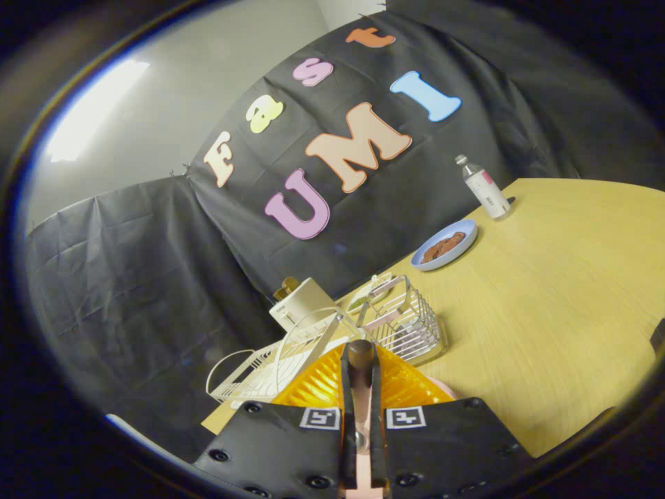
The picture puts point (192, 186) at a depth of 1.22 metres.
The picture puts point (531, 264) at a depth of 0.23 metres.
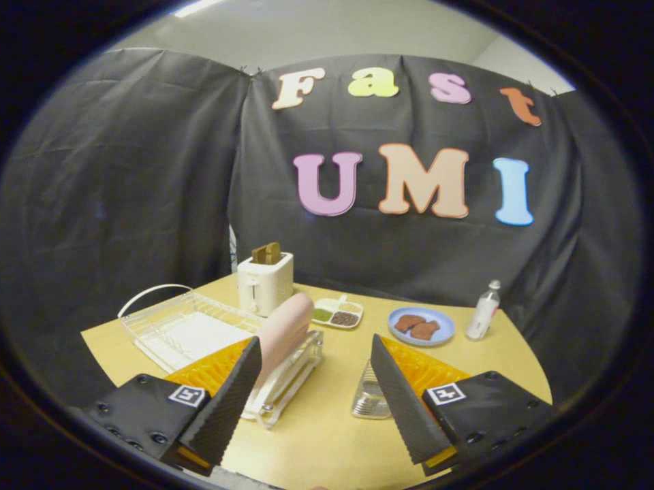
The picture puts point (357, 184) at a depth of 0.87 metres.
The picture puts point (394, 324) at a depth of 0.55 metres.
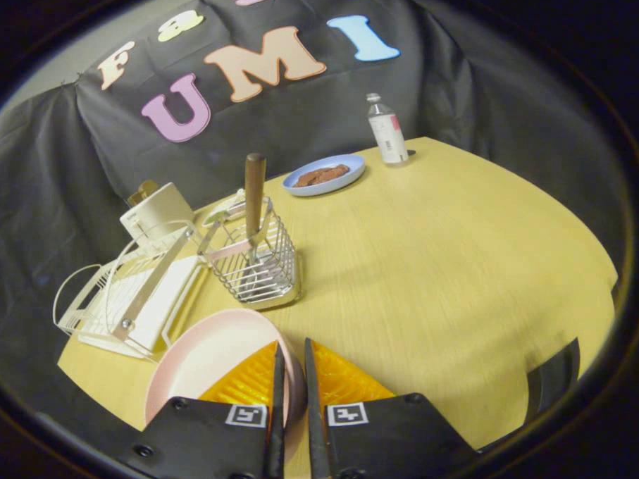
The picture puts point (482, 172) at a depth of 0.34 metres.
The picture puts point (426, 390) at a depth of 0.13 metres.
